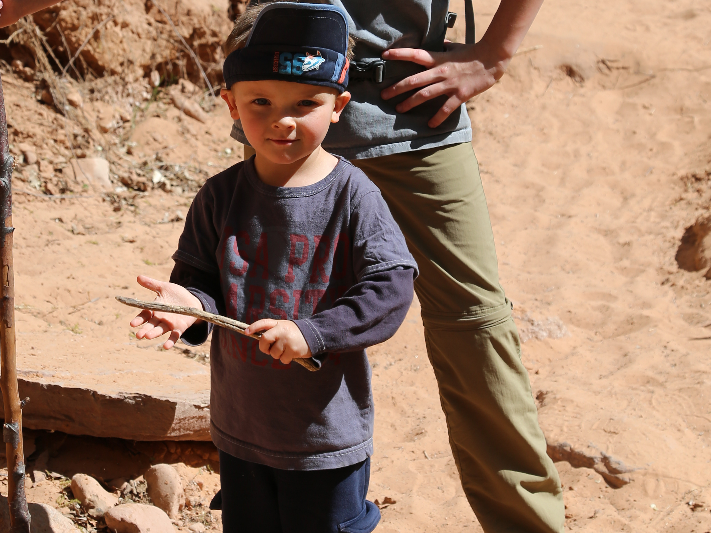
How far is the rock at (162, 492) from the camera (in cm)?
308.2
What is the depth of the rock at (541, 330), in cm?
399.2
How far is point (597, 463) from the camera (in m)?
3.217
